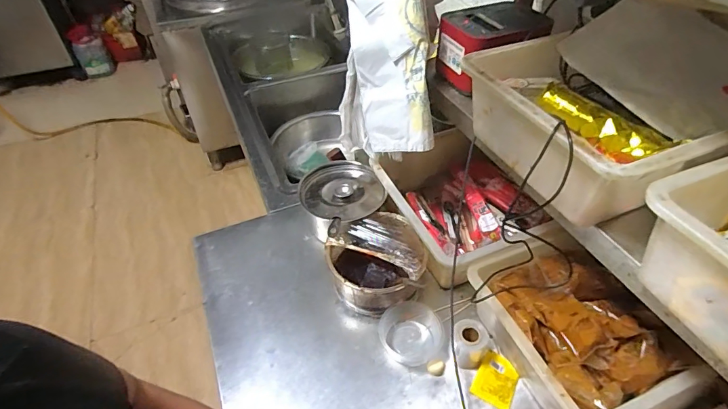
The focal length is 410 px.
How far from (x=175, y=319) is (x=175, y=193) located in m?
0.785

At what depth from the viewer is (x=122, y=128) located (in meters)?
2.525

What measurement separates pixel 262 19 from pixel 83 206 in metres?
1.232

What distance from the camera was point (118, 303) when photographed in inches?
62.60

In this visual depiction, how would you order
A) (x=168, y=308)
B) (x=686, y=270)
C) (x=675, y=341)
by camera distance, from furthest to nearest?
(x=168, y=308) → (x=675, y=341) → (x=686, y=270)

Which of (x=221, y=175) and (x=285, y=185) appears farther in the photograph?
(x=221, y=175)

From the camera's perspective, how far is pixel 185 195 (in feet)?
6.974

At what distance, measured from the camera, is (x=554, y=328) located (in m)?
0.599

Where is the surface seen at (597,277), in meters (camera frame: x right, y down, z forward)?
(0.358, 0.113, 0.634)

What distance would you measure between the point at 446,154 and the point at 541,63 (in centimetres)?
35.3

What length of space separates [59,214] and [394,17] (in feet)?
6.488

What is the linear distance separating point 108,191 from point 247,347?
176.4 centimetres

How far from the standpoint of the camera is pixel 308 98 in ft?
4.858

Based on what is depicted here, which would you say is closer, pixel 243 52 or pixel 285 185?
pixel 285 185

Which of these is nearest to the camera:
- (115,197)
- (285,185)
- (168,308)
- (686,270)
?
(686,270)

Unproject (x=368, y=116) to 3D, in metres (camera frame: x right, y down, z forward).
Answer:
(0.008, -0.151, 0.711)

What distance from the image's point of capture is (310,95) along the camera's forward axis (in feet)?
4.815

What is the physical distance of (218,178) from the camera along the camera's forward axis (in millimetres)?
2213

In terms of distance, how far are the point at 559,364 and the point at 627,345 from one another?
106 mm

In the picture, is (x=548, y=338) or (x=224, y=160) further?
(x=224, y=160)

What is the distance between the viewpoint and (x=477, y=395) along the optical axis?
63.5cm

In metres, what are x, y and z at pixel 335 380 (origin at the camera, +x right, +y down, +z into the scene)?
(-0.045, 0.283, 0.662)

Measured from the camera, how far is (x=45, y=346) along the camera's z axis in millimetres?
609
